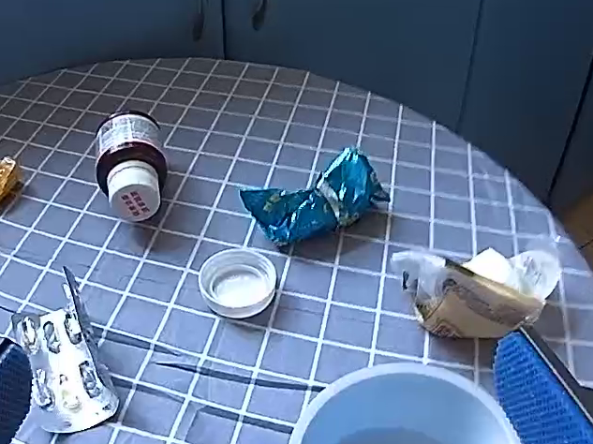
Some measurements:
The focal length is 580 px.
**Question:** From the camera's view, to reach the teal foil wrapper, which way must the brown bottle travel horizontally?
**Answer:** Right

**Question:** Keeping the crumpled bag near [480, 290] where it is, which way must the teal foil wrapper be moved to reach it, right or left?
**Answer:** Right

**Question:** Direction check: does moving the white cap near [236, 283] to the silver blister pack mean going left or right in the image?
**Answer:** Left

